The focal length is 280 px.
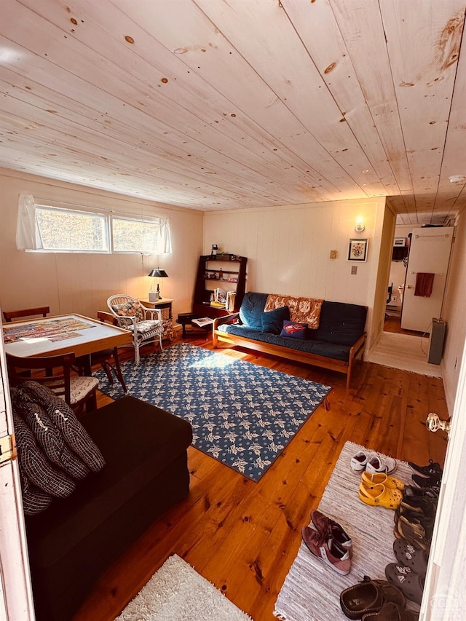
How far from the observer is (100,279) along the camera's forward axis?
420 cm

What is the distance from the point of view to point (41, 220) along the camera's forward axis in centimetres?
353

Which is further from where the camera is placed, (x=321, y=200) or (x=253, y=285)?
(x=253, y=285)

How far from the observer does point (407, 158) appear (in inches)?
88.0

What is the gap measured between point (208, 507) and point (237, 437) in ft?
2.24

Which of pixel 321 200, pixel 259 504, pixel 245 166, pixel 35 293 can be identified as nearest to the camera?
pixel 259 504

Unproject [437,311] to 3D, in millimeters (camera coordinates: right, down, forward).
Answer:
(4104, 29, 5609)

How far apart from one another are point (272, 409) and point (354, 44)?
8.83 feet

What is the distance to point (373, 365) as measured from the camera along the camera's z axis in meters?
4.06

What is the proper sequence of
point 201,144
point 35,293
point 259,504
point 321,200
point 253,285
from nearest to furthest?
point 259,504, point 201,144, point 35,293, point 321,200, point 253,285

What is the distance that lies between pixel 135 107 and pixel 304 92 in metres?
0.94

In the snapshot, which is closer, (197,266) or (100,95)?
(100,95)

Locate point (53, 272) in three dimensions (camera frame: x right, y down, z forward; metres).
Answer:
(-2.34, -0.49, 3.65)

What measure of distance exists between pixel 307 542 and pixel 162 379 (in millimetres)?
2313

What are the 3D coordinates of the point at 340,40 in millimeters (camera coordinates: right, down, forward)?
(404, -1017, 1055)

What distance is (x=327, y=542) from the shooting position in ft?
4.91

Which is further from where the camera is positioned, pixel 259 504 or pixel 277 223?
pixel 277 223

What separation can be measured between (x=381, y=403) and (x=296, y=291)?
7.25 ft

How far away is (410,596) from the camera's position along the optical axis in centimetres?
129

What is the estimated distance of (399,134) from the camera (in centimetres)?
180

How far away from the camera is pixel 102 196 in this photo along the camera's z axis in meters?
4.06

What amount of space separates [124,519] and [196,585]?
1.51ft

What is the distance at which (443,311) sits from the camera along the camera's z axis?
523 centimetres
